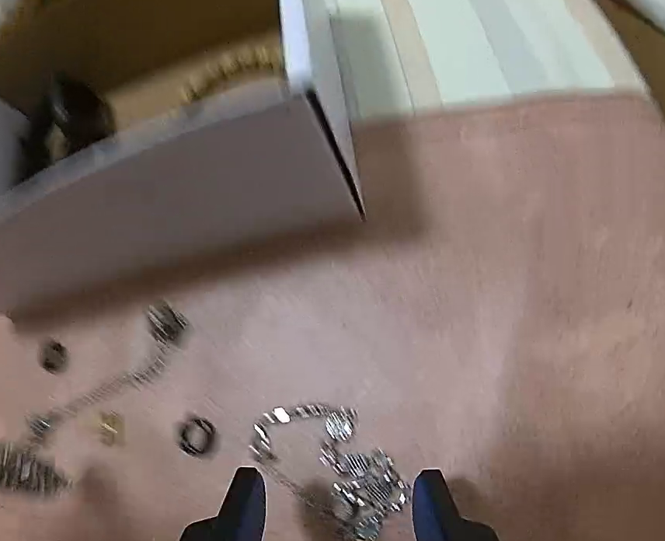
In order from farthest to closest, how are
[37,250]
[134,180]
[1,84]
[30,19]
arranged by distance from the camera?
[1,84] > [30,19] > [37,250] > [134,180]

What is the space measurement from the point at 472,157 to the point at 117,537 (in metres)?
0.195

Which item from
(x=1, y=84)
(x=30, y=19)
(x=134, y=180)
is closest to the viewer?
(x=134, y=180)

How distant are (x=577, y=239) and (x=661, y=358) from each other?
4.9 cm

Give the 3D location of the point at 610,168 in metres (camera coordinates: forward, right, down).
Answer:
(0.153, 0.100, -0.042)

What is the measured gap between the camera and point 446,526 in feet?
0.293

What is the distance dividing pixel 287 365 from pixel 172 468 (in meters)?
0.057

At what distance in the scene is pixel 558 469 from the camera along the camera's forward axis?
0.125 metres

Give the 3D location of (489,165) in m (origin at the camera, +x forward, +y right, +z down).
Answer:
(0.164, 0.056, -0.039)

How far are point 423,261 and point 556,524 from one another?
95 mm

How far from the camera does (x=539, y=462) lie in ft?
0.416

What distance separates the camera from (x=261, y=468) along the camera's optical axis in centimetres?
14.7

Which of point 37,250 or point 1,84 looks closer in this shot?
point 37,250

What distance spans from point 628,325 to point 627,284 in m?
0.014

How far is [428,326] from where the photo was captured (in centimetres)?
15.0

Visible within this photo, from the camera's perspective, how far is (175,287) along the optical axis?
0.178m

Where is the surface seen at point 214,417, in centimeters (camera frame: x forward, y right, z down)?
(15.7, -4.1, 5.0)

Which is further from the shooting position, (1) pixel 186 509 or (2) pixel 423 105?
(2) pixel 423 105

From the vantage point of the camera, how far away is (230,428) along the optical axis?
0.154 m

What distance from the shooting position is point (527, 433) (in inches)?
5.15

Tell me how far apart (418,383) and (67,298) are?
15.5 cm

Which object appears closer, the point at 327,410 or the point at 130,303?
the point at 327,410

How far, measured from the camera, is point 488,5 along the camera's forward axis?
0.192 metres
